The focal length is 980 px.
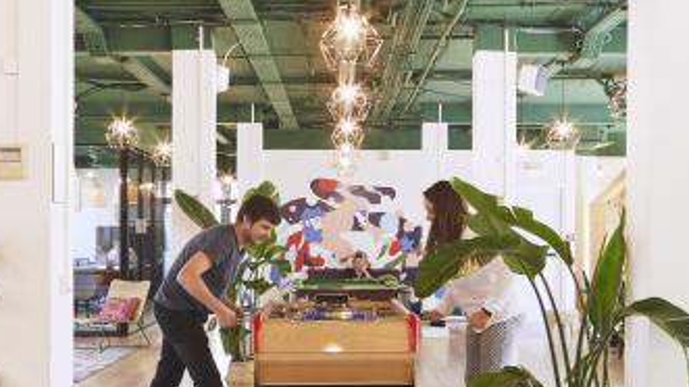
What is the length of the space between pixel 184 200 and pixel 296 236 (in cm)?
839

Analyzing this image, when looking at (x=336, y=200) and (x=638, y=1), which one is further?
(x=336, y=200)

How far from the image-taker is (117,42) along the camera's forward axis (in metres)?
10.2

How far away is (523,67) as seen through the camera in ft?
36.3

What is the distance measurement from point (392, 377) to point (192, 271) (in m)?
1.26

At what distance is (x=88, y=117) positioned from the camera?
16.7 metres

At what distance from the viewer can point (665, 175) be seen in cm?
391

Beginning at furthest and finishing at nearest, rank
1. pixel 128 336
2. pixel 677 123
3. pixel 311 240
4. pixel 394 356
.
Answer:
pixel 311 240
pixel 128 336
pixel 394 356
pixel 677 123

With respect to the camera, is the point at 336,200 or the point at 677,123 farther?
the point at 336,200

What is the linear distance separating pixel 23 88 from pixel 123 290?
8.78 meters

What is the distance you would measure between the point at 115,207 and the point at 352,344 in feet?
44.6

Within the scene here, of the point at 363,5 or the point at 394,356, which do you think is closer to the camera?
the point at 394,356

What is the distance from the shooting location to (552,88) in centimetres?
1500

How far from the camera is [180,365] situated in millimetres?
6012

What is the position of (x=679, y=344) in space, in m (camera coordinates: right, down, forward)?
(1.32, 0.60, 3.84)

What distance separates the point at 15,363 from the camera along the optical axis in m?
3.91

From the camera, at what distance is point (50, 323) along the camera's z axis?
154 inches

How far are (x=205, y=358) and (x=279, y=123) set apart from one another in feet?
41.3

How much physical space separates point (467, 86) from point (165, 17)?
5906 millimetres

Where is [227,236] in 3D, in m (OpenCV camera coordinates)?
(-0.68, 0.25, 5.68)

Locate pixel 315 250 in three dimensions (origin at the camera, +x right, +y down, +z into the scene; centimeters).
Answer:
(-48, 96, 1626)

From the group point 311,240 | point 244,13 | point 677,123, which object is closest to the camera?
point 677,123

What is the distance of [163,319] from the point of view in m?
5.71
